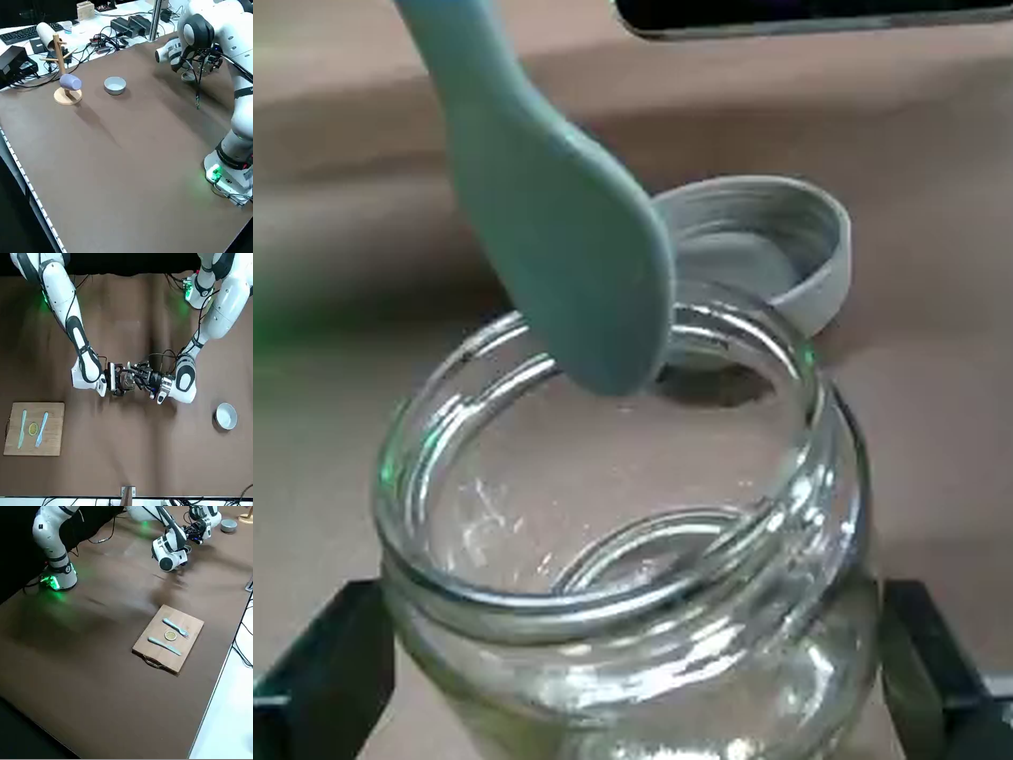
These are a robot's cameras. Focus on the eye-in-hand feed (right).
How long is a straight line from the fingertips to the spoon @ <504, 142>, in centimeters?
8.7 centimeters.
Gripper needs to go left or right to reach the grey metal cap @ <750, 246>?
The grey metal cap @ <750, 246>? right.
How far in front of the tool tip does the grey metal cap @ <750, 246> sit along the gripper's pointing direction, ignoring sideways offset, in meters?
Estimated 0.134 meters.
